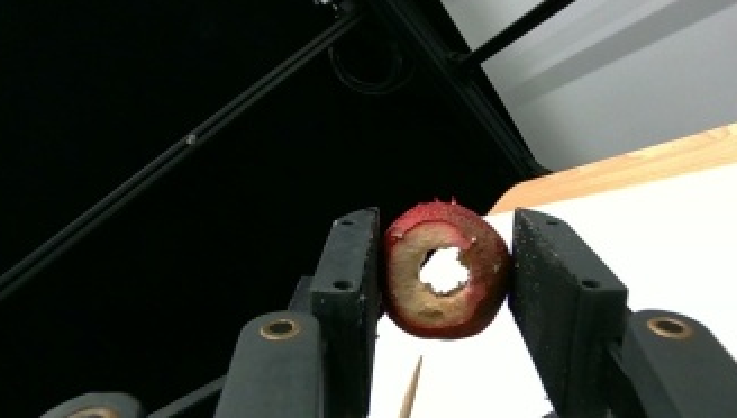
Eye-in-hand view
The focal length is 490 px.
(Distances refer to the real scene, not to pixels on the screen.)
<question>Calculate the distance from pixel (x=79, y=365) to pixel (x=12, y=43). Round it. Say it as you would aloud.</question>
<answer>Seventy-six centimetres.</answer>
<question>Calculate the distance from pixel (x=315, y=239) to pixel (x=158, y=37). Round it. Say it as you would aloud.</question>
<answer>Sixty-eight centimetres.</answer>
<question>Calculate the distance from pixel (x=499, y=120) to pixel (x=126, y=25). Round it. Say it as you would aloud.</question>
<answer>One hundred twelve centimetres.</answer>
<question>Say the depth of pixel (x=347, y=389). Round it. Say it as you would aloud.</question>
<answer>Seven centimetres.</answer>
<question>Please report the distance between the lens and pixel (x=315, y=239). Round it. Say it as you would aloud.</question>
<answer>One hundred forty-four centimetres.</answer>
